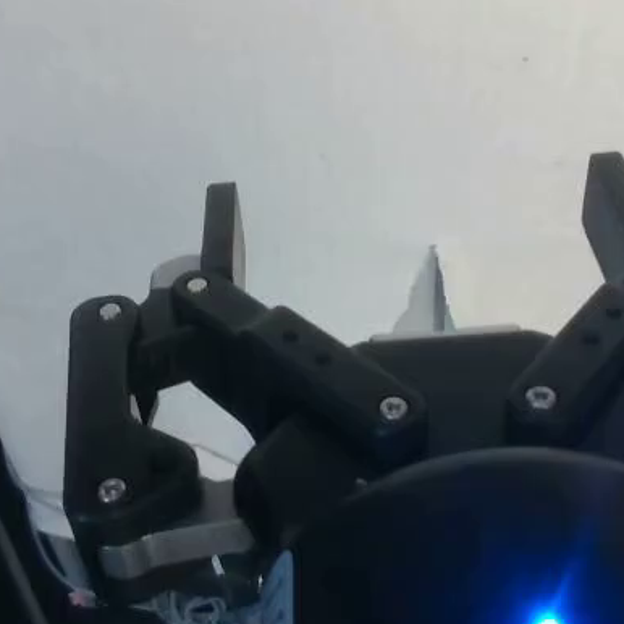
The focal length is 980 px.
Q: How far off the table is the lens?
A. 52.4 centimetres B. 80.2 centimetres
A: A. 52.4 centimetres
